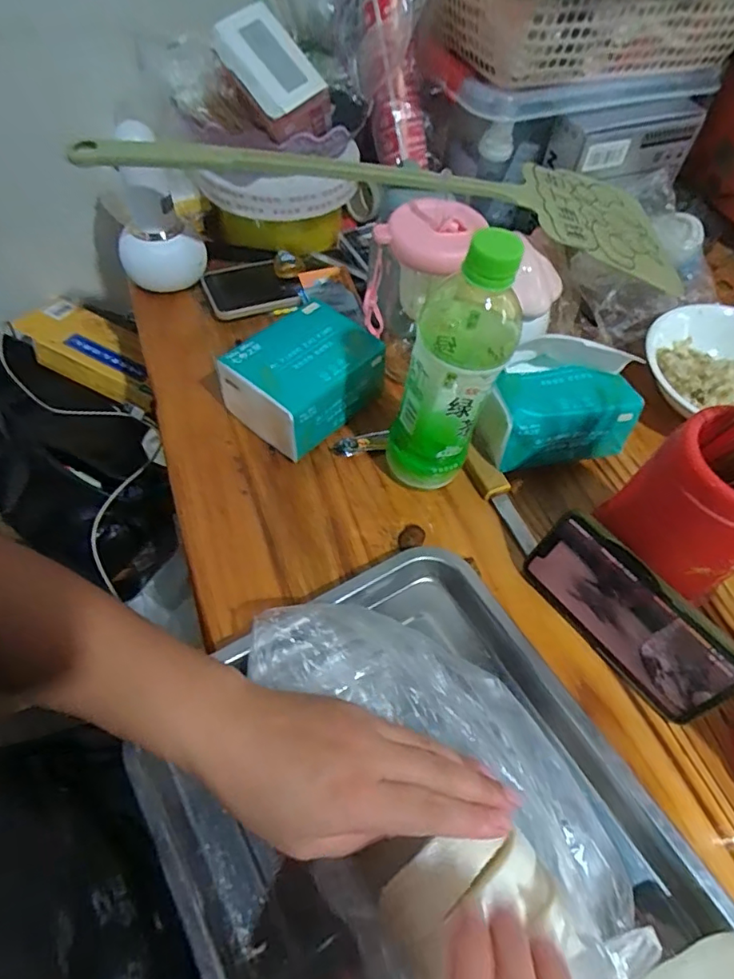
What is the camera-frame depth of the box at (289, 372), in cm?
49.0
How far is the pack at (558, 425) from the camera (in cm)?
45.9
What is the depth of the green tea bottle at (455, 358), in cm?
39.3
